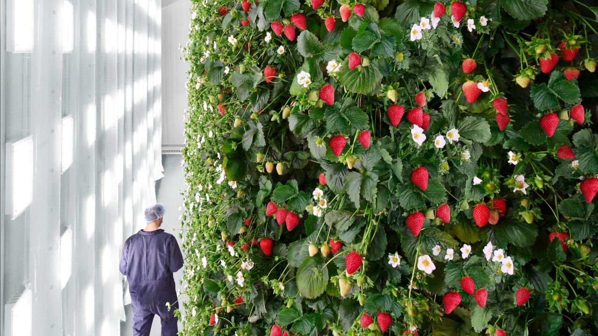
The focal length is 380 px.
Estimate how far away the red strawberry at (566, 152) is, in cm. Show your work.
Endpoints: (556, 154), (574, 154)
Real size ≈ 3.7 cm
Apparent size = 574 − 556 = 18 px
Distance from the camera = focal length × real size ÷ apparent size = 380 × 3.7 ÷ 18 = 78.1 cm
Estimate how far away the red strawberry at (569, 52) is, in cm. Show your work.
Endpoints: (558, 45), (576, 54)
Real size ≈ 4.1 cm
Apparent size = √((576 − 558)² + (54 − 45)²) = 20 px
Distance from the camera = focal length × real size ÷ apparent size = 380 × 4.1 ÷ 20 = 77.9 cm
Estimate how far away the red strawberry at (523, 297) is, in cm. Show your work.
Endpoints: (522, 287), (522, 305)
Real size ≈ 3.7 cm
Apparent size = 305 − 287 = 18 px
Distance from the camera = focal length × real size ÷ apparent size = 380 × 3.7 ÷ 18 = 78.1 cm
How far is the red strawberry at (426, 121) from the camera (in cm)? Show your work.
Endpoints: (427, 113), (424, 130)
Real size ≈ 3.6 cm
Apparent size = √((427 − 424)² + (130 − 113)²) = 17 px
Distance from the camera = focal length × real size ÷ apparent size = 380 × 3.6 ÷ 17 = 80.5 cm
